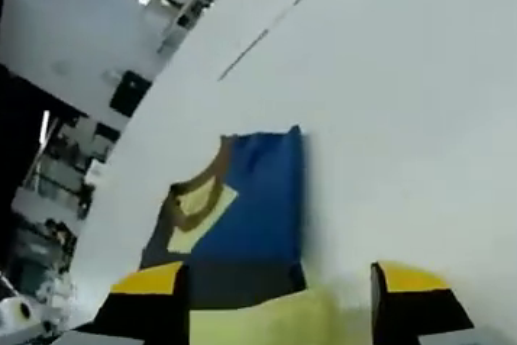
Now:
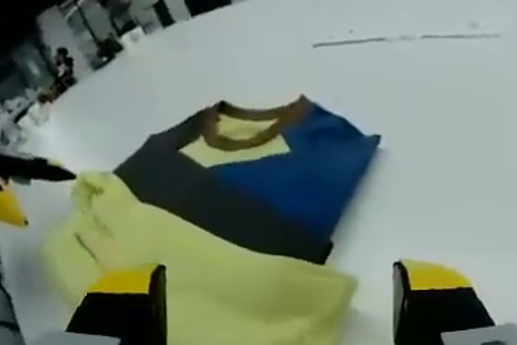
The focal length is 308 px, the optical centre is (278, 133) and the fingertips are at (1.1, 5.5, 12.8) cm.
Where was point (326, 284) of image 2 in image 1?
[312, 310]
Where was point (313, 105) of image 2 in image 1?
[233, 138]
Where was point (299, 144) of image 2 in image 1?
[241, 182]
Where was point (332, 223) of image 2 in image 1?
[293, 239]
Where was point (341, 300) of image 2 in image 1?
[329, 320]
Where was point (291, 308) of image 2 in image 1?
out of view
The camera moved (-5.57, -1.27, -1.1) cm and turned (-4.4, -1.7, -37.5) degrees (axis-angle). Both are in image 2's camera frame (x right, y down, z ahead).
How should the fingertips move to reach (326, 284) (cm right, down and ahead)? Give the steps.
In image 1: (312, 310)
Lens distortion: too large to triangulate
Depth ≈ 14.9 cm
Right of the camera ≈ 2.6 cm
Down from the camera ≈ 8.1 cm
From the fingertips = (right, down, depth) - fingertips = (2.6, 8.1, 14.9) - (1.1, 5.5, 12.8) = (1.5, 2.6, 2.1) cm
Would the fingertips close on that exact spot? no
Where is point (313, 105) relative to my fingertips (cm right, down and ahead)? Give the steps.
In image 1: (233, 138)
Lens distortion: small
With the camera's turn undone = (233, 138) rotated by (4.4, 1.7, 37.5) degrees = (255, 90)
Shift in x = 255 - 313 = -58 px
Pixels from centre = 255 - 278 = -23 px
Depth = (focal length * move right - pixels from centre * move ahead) / shift = (308 * (-5.57) - (-23) * (-1.1)) / (-58) = (-1715.56 - 25.3) / (-58) = -1740.86 / (-58) = 30.0 cm
Right of the camera = (x - centre x) * depth / focal length = (313 - 278) * 30.0 / 308 = 3.4 cm
Down from the camera = (y - centre y) * depth / focal length = (105 - 133) * 30.0 / 308 = -2.7 cm
From the fingertips = (right, down, depth) - fingertips = (3.4, -2.7, 30.0) - (1.1, 5.5, 12.8) = (2.3, -8.2, 17.2) cm
Would the fingertips close on that exact spot? no
